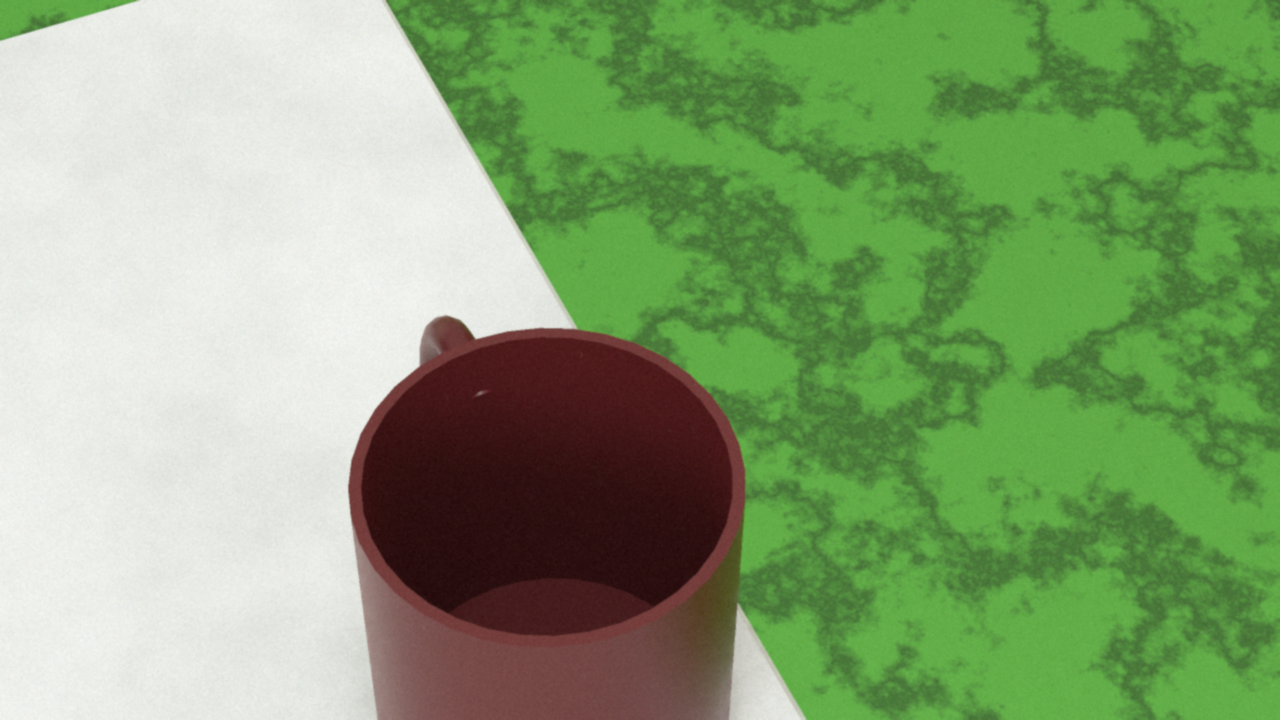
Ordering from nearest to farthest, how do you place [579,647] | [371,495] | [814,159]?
[579,647]
[371,495]
[814,159]

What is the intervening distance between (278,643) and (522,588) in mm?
67

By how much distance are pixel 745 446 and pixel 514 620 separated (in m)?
0.95

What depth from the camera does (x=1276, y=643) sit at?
1524mm

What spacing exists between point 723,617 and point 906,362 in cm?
109.0

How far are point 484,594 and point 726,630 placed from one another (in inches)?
4.17

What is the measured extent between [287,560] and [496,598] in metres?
0.06

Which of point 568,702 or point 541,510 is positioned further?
point 541,510

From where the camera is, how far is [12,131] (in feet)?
2.61

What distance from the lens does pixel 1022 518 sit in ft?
5.19

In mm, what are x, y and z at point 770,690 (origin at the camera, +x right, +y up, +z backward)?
(35, -88, -666)

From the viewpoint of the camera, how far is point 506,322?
2.449ft

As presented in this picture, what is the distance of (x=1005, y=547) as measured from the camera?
156.7cm

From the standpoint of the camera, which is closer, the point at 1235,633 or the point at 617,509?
the point at 617,509

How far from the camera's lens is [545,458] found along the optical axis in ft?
2.10

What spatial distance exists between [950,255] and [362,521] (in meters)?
1.19

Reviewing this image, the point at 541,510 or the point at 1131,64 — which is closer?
the point at 541,510

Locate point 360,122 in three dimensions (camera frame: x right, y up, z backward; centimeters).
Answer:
(-8.9, 7.6, -79.9)

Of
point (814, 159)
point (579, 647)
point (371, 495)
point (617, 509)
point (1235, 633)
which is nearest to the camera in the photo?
point (579, 647)

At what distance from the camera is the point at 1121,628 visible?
1.53 m

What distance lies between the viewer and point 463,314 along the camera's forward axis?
0.75 metres

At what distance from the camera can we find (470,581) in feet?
2.21

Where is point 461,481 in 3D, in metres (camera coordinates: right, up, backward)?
(-0.046, -0.031, -0.637)
